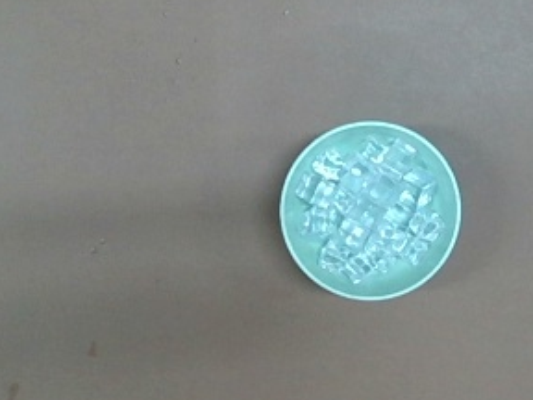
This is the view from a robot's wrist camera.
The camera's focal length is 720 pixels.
**Question:** What's the green bowl's width in millimetres?
**Answer:** 135mm

